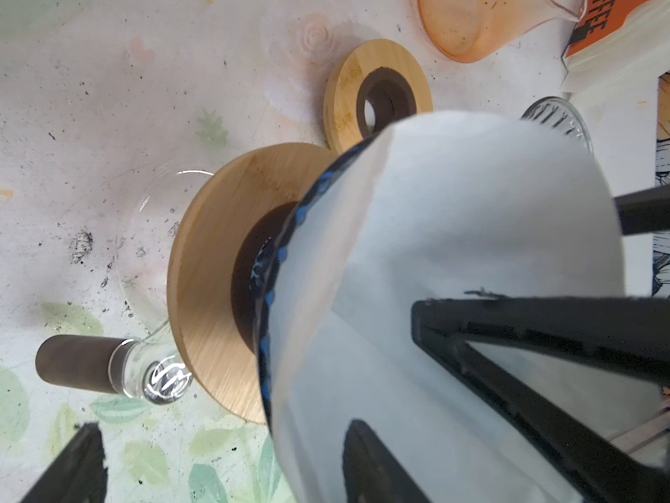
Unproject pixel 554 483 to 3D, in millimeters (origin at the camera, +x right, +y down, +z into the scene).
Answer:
(58, 60, 141)

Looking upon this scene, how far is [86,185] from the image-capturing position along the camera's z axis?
20.4cm

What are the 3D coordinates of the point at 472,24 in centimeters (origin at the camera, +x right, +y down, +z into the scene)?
(12.0, -19.8, 40.7)

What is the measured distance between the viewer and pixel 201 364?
0.132 m

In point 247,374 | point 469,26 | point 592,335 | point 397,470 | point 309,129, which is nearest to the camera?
point 397,470

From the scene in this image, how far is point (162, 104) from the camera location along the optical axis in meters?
0.228

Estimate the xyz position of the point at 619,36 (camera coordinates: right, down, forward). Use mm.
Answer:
(272, -203, 480)

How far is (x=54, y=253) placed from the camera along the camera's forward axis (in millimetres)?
197

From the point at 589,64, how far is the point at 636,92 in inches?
6.51

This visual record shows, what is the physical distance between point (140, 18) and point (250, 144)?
101 mm

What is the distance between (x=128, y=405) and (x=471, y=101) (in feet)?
1.256

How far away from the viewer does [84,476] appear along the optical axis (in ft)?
0.232

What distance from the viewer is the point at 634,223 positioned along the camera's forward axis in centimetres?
15.0

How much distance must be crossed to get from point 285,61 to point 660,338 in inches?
9.90

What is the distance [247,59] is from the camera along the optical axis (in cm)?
26.4

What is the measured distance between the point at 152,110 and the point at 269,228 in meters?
0.138

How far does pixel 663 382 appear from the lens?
0.104 m

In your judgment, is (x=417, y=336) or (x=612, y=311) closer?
(x=612, y=311)

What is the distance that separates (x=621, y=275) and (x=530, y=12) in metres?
0.271

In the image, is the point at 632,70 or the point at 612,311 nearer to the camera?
the point at 612,311

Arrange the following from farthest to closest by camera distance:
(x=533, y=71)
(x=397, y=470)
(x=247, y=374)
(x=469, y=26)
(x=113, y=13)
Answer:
(x=533, y=71), (x=469, y=26), (x=113, y=13), (x=247, y=374), (x=397, y=470)

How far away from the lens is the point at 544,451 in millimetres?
131
